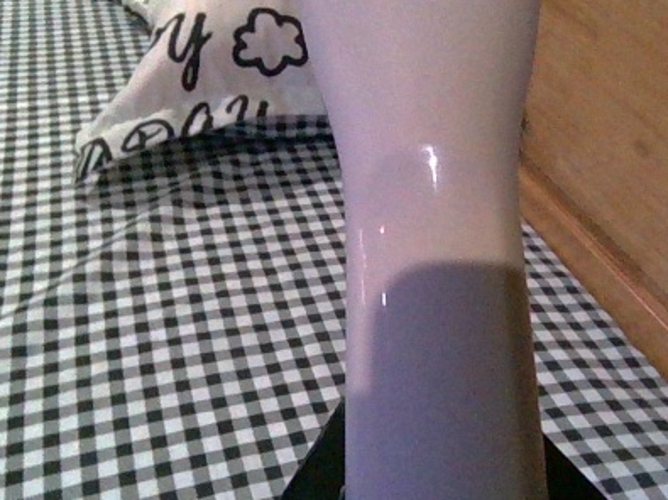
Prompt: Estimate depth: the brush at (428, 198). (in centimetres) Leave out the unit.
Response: 8.0

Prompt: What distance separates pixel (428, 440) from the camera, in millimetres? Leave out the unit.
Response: 70

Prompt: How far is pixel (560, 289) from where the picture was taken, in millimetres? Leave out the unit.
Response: 554

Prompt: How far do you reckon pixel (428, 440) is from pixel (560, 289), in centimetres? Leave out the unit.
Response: 51.6

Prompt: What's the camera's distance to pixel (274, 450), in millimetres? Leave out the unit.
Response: 413

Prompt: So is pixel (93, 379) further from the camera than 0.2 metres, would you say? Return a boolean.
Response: True

